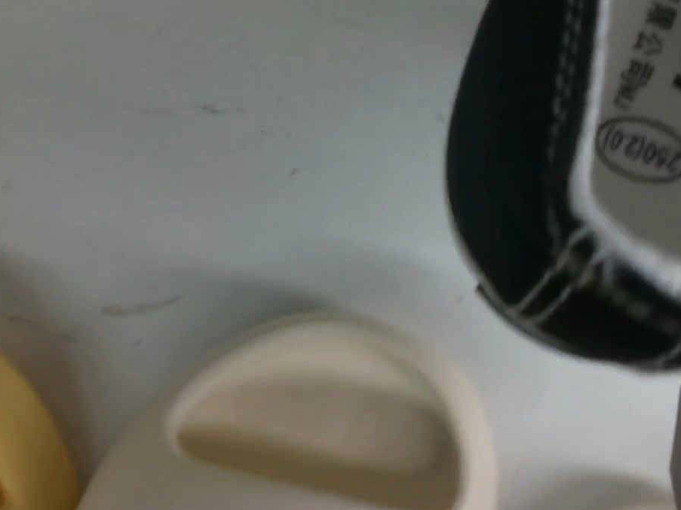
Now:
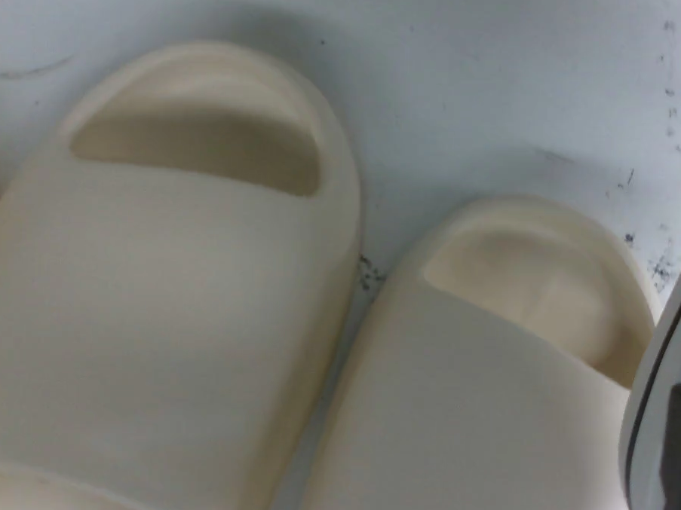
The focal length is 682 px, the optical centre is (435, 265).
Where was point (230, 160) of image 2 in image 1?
[352, 449]
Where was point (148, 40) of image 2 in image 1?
[266, 280]
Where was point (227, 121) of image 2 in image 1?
[352, 401]
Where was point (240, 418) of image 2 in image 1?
out of view
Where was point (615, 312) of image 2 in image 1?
out of view
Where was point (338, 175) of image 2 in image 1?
[477, 476]
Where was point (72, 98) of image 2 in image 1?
[179, 339]
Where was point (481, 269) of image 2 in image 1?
out of view
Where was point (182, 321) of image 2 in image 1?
out of view
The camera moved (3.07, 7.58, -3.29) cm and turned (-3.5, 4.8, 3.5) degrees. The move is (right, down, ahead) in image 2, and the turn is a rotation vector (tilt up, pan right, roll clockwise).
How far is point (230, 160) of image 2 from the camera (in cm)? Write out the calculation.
In image 1: (352, 449)
Lens distortion: small
Without the rotation = (352, 449) rotated by (3.5, -4.8, -3.5) degrees = (305, 413)
Parallax in y = 413 - 160 = 253 px
Pixels from centre = 413 - 265 = 148 px
Depth = (focal length * move down - pixels from centre * move ahead) / parallax = (682 * 7.58 - 148 * (-3.29)) / 253 = (5169.56 - (-486.92)) / 253 = 5656.48 / 253 = 22.4 cm
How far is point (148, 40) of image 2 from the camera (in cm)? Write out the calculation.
In image 1: (266, 280)
Lens distortion: small
Without the rotation = (266, 280) rotated by (3.5, -4.8, -3.5) degrees = (204, 251)
Parallax in y = 251 - 40 = 211 px
Pixels from centre = 251 - 265 = -14 px
Depth = (focal length * move down - pixels from centre * move ahead) / parallax = (682 * 7.58 - (-14) * (-3.29)) / 211 = (5169.56 - 46.06) / 211 = 5123.5 / 211 = 24.3 cm
